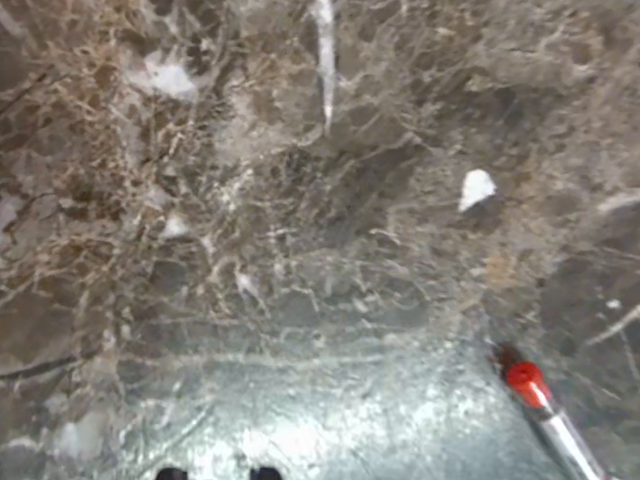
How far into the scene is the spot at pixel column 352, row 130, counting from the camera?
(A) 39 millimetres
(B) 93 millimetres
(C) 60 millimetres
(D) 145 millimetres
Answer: D
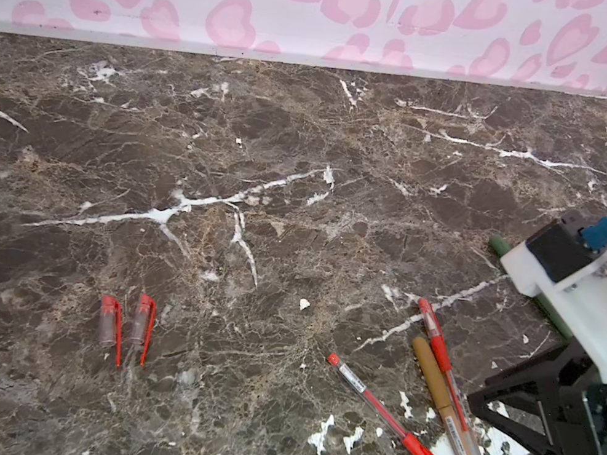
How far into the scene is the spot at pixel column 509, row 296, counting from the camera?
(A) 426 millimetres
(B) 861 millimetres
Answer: A
